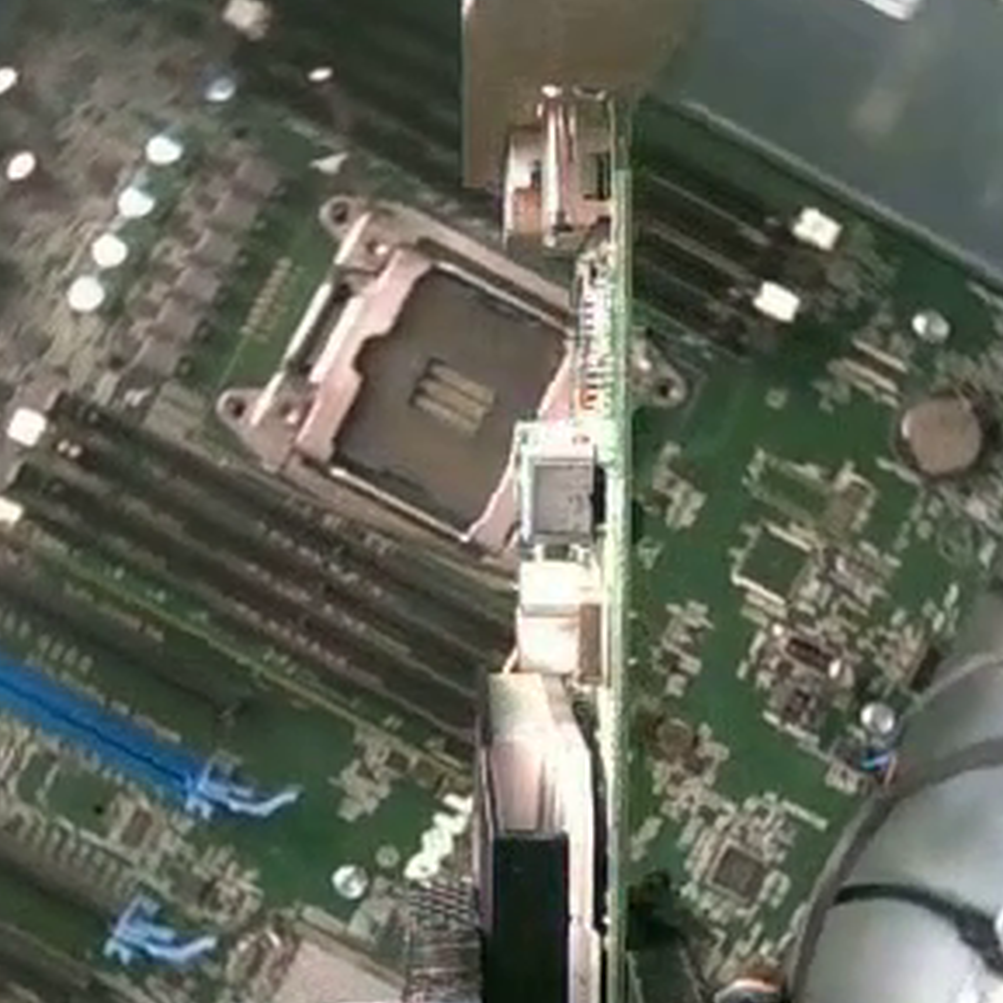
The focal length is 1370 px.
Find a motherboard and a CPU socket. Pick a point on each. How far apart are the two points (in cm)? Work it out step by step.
Motherboard: pixel (64, 734), depth ≈ 34.5 cm
CPU socket: pixel (428, 352), depth ≈ 34.4 cm
Gap across the image ≈ 13.3 cm
Depth gap = 34.5 − 34.4 = 0.1 cm
Total distance = √(gap across the image² + depth gap²) = √(13.3² + 0.1²) = 13.3 cm
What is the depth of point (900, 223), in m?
0.342
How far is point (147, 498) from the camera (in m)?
0.343
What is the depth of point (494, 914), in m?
0.127
